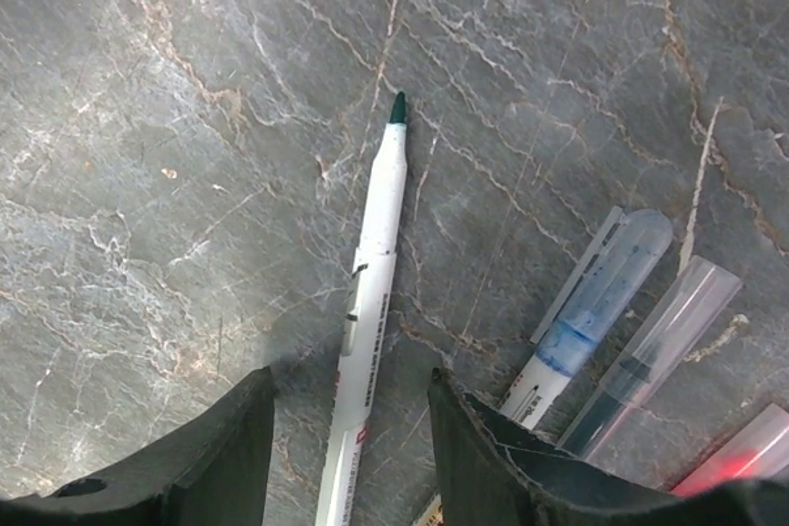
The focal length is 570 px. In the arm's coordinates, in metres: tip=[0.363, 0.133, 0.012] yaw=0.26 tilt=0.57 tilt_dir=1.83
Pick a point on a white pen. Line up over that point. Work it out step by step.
White pen: pixel (374, 258)
Spot straight below the gripper: (352, 379)
Gap right in the picture ≈ 0.005 m
Gap up in the picture ≈ 0.033 m
Picture right, in the arm's axes = (cos(yaw), sin(yaw)) = (cos(0.26), sin(0.26)) = (0.966, 0.257)
Picture up, in the arm's axes = (-sin(yaw), cos(yaw)) = (-0.257, 0.966)
Move = gap right × picture right + gap up × picture up = 0.005 × (0.966, 0.257) + 0.033 × (-0.257, 0.966) = (-0.004, 0.033) m
Target = tip + move = (0.363, 0.133) + (-0.004, 0.033) = (0.359, 0.166) m
Length of the move = √((-0.004)² + 0.033²) = 0.033 m
Lined up before the move (within 0.02 m)? 0.033 ≥ 0.02, so no
